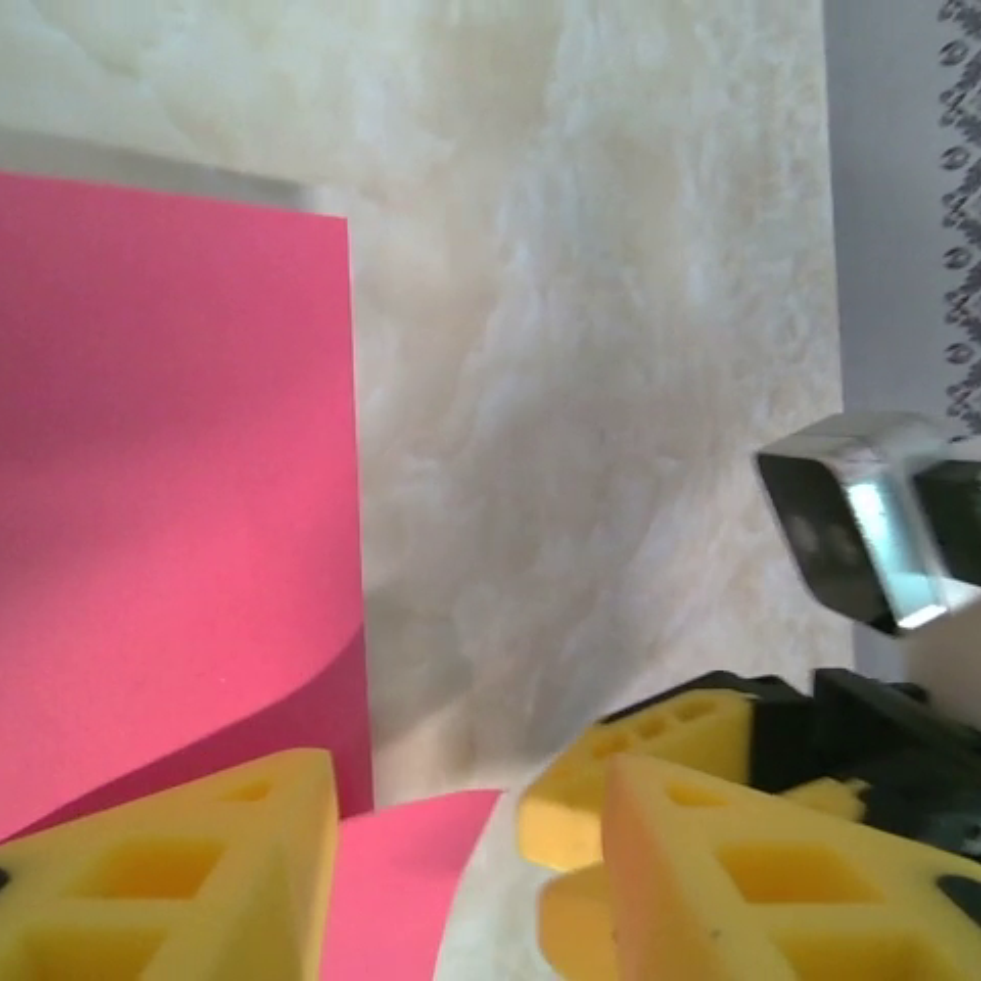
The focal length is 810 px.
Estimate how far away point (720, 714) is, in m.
0.17
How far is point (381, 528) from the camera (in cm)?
18.4
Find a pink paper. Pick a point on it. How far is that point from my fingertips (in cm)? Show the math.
Where the fingertips would meet: at (472, 791), depth ≈ 9.4 cm
Pink paper: at (95, 522), depth ≈ 13.3 cm
Forward = object depth − fingertip depth = 13.3 − 9.4 = 3.9 cm
Right of the fingertips ≈ -6.2 cm
Down from the fingertips ≈ -3.0 cm
Total distance = √(forward² + right² + down²) = √(3.9² + (-6.2)² + (-3.0)²) = 7.9 cm
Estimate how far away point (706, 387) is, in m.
0.32
